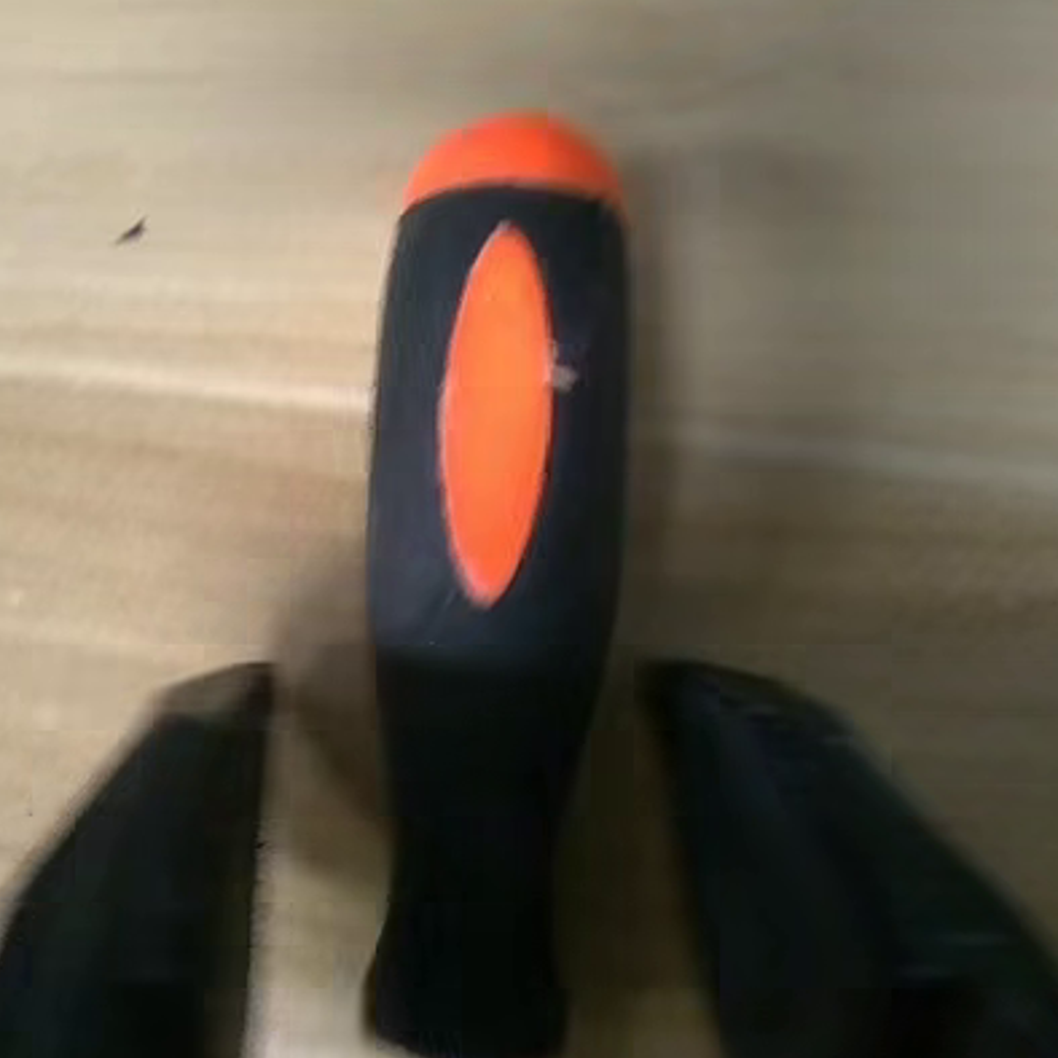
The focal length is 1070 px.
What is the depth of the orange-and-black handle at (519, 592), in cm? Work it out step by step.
Real size ≈ 2.3 cm
Edges: (368, 586), (612, 596)
Apparent size = sqrt((612 - 368)^2 + (596 - 586)^2) = 244 px
Distance = focal length * real size / apparent size = 1070 * 2.3 / 244 = 10.1 cm
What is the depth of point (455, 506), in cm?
9.7
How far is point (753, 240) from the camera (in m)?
0.121
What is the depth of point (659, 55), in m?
0.127
